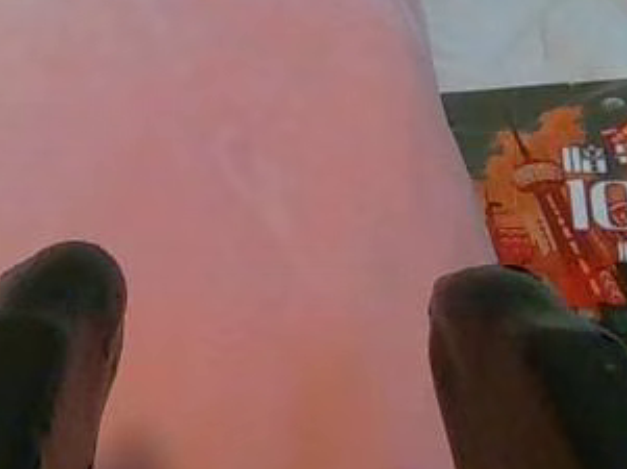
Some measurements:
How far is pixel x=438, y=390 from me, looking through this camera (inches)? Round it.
4 inches
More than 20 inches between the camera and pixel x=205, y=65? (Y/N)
N
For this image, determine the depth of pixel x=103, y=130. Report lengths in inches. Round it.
7 inches
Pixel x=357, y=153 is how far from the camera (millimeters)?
192 millimeters
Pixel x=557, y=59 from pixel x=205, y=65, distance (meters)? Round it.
0.22 meters
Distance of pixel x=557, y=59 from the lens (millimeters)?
370 millimeters
